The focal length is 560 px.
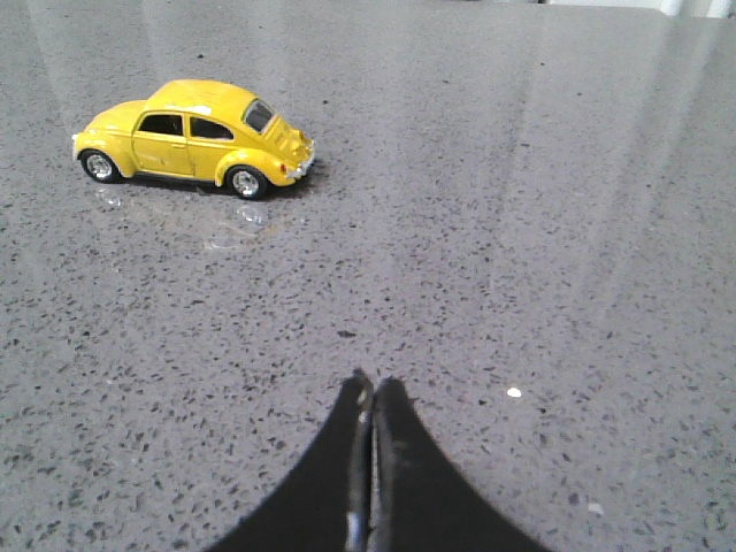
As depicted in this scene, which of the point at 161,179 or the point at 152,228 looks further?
the point at 161,179

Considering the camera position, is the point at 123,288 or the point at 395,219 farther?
the point at 395,219

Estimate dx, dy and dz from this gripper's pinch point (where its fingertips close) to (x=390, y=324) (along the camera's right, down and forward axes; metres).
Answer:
(0.006, -0.010, 0.080)

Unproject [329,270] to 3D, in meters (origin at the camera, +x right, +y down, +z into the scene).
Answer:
(-0.017, 0.003, 0.220)

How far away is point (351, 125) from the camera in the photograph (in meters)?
0.329

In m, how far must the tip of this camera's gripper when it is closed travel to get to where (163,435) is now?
0.073

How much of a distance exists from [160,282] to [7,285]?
53 mm

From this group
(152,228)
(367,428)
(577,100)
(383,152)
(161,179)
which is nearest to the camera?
(367,428)

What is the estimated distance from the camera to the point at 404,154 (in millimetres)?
301

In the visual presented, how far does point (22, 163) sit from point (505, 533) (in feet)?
0.959

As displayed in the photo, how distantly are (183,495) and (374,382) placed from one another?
0.062m

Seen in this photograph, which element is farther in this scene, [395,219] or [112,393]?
[395,219]

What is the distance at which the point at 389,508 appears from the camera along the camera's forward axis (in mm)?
73

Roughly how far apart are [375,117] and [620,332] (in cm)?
19.9

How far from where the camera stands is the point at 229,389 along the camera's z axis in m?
0.172

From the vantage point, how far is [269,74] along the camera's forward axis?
39.2 cm

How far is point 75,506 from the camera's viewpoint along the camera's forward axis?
14.1 centimetres

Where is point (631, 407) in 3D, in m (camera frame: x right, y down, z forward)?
(0.079, 0.044, 0.172)

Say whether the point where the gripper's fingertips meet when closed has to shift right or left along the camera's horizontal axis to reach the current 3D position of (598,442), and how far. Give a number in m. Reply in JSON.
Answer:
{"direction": "right", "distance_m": 0.064}

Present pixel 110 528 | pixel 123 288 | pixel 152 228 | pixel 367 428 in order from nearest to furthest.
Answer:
1. pixel 367 428
2. pixel 110 528
3. pixel 123 288
4. pixel 152 228

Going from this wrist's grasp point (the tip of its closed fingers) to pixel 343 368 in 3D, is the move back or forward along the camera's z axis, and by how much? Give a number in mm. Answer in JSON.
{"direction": "forward", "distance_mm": 63}

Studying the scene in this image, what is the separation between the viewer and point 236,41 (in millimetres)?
447

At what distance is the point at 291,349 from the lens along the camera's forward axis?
0.610 feet

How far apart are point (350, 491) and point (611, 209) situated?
0.229 metres

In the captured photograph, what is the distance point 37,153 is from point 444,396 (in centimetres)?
24.1

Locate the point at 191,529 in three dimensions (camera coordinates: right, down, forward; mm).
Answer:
(-44, 64, 138)

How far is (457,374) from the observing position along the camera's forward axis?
180 millimetres
